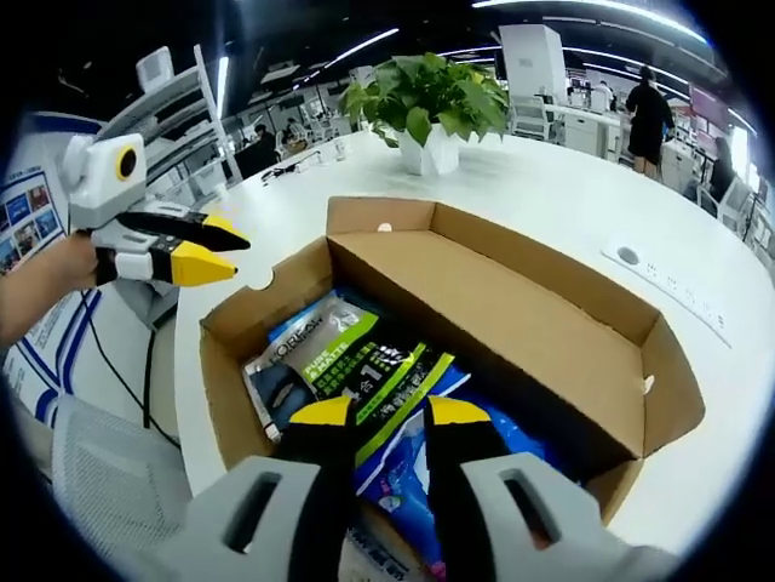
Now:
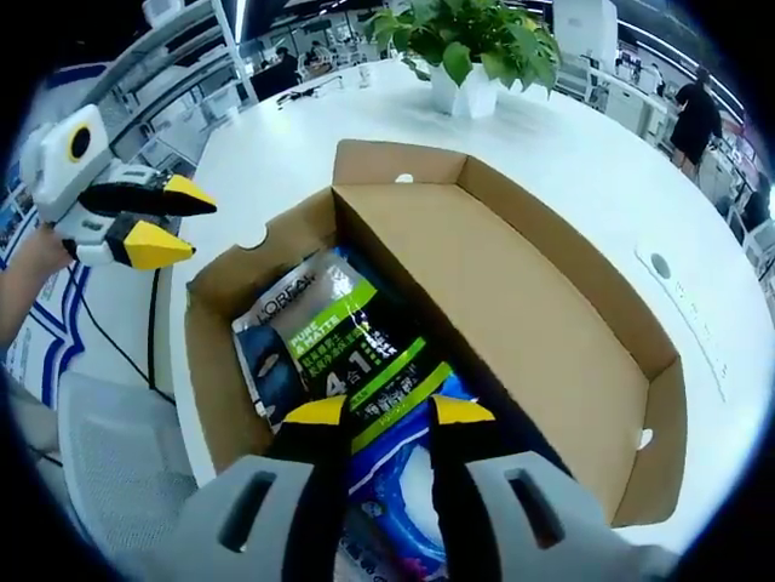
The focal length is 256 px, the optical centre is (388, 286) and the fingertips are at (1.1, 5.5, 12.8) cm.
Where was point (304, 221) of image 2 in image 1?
[305, 265]
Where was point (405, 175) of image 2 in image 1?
[385, 224]
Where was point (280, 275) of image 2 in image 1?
[287, 317]
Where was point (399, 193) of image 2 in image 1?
[382, 236]
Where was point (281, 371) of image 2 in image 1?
[296, 396]
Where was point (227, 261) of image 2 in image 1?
[238, 300]
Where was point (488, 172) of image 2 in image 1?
[456, 213]
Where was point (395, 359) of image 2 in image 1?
[403, 362]
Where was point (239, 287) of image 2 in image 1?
[248, 326]
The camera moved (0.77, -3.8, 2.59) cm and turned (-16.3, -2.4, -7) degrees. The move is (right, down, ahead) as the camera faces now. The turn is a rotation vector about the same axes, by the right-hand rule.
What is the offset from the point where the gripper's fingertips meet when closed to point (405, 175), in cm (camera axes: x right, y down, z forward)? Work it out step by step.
Match in image 1: (385, 224)
Lens distortion: too large to triangulate
Estimated depth ≈ 22.3 cm
Right of the camera ≈ 1.6 cm
Down from the camera ≈ -10.4 cm
From the fingertips = (right, down, depth) − fingertips = (1.6, -10.4, 22.3) − (1.1, 5.5, 12.8) = (0.5, -15.9, 9.5) cm
Would the fingertips close on that exact spot? no
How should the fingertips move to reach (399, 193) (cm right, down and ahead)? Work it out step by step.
Match in image 1: (382, 236)
Lens distortion: too large to triangulate
Estimated depth ≈ 20.5 cm
Right of the camera ≈ 0.9 cm
Down from the camera ≈ -7.8 cm
From the fingertips = (right, down, depth) − fingertips = (0.9, -7.8, 20.5) − (1.1, 5.5, 12.8) = (-0.2, -13.3, 7.7) cm
Would the fingertips close on that exact spot? no
